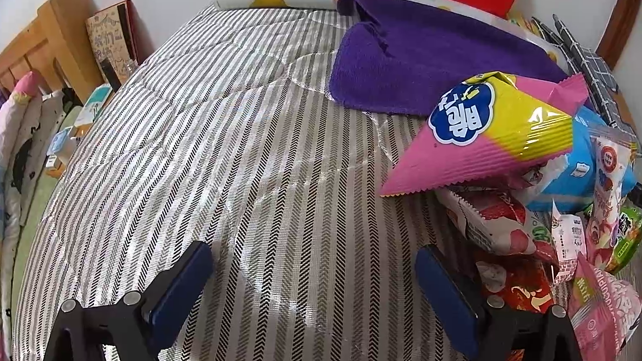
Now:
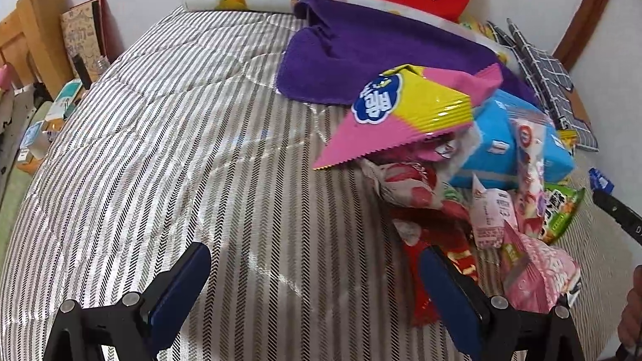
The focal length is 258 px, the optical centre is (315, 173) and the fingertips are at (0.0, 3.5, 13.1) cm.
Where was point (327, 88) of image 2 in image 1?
[388, 94]
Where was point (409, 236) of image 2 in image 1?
[493, 281]
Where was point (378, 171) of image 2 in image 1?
[466, 206]
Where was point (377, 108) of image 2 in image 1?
[463, 125]
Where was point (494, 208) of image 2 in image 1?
[569, 237]
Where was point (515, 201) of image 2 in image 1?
[587, 227]
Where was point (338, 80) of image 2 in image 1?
[399, 85]
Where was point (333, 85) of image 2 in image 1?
[394, 90]
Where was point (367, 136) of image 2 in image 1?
[452, 160]
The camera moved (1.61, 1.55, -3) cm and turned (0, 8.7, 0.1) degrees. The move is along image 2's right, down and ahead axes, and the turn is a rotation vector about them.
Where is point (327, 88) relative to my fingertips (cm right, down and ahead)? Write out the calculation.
Same point in image 1: (388, 94)
Lens distortion: too large to triangulate
Estimated depth: about 20.3 cm
Right of the camera: about 1.0 cm
Down from the camera: about -7.0 cm
Offset = (right, down, depth) - fingertips = (1.0, -7.0, 20.3) - (0.0, 3.5, 13.1) = (1.0, -10.5, 7.2) cm
Is that point where the fingertips would close? no
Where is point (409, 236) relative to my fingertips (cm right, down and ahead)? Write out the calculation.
Same point in image 1: (493, 281)
Lens distortion: too large to triangulate
Estimated depth: about 12.9 cm
Right of the camera: about 5.0 cm
Down from the camera: about 3.4 cm
Offset = (right, down, depth) - fingertips = (5.0, 3.4, 12.9) - (0.0, 3.5, 13.1) = (5.0, -0.1, -0.2) cm
Is that point where the fingertips would close? no
